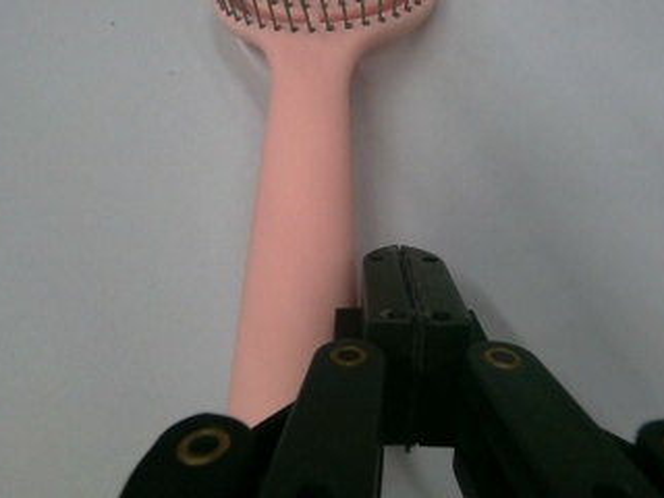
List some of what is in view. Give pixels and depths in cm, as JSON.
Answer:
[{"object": "hairbrush", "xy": [301, 208], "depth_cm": 9.6}]

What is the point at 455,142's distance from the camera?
0.422ft

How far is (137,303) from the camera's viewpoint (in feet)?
0.41

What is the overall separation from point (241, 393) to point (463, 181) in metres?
0.08

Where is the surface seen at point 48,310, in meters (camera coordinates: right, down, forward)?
(-0.078, 0.017, 0.127)

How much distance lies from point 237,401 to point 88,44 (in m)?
0.13

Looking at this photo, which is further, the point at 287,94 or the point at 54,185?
the point at 54,185

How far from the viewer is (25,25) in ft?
0.51

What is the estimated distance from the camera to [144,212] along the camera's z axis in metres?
0.13

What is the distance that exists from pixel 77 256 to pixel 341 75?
89 millimetres

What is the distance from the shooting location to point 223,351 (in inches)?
4.70

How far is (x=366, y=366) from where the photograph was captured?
6.5cm

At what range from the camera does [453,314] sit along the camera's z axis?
0.07 meters

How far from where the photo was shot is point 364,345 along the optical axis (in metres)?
0.07

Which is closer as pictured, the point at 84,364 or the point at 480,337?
the point at 480,337

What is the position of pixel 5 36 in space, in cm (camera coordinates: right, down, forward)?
(-10.9, -7.1, 15.5)

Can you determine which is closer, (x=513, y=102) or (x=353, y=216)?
(x=353, y=216)
